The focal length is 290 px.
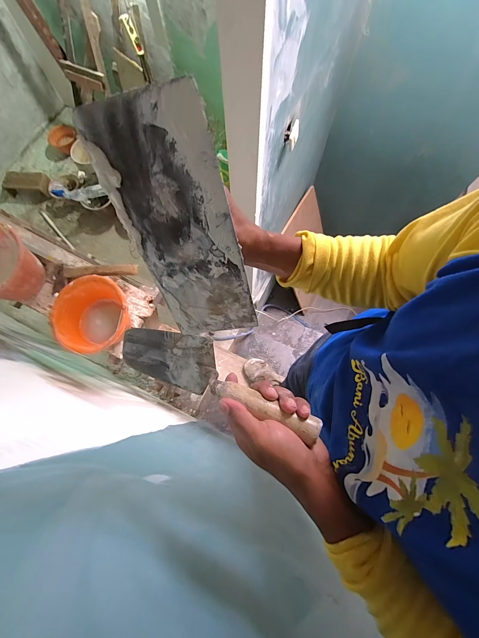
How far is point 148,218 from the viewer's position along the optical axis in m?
0.287

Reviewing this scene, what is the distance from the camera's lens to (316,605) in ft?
1.516

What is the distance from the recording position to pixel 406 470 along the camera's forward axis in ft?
0.787

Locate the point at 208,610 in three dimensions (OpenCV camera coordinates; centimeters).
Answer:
(-3.5, 33.5, 32.7)

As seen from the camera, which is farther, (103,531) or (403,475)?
(103,531)

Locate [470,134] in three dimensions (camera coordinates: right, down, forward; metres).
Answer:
(1.274, -1.017, 1.576)

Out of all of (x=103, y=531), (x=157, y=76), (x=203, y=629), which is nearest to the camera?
(x=203, y=629)

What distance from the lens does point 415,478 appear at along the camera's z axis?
228mm

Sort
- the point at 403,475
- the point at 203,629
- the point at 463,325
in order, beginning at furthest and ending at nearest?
1. the point at 203,629
2. the point at 403,475
3. the point at 463,325

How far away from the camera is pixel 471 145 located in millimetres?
1616

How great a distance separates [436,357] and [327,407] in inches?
10.09

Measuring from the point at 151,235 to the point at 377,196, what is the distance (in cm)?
230.3

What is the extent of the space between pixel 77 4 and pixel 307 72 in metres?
1.863

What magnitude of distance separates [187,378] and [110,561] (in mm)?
221

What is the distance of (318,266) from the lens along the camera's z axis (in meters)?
0.390

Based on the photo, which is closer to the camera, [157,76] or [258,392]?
[258,392]

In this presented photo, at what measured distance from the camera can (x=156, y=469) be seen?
67.7cm

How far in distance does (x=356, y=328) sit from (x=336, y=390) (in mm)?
156

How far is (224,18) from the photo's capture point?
599mm

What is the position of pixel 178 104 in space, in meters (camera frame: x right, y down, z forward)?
(-0.047, -0.164, 0.218)

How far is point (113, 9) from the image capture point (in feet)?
5.665

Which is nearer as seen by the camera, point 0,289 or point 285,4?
point 285,4

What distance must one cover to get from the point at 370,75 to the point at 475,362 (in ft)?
6.358
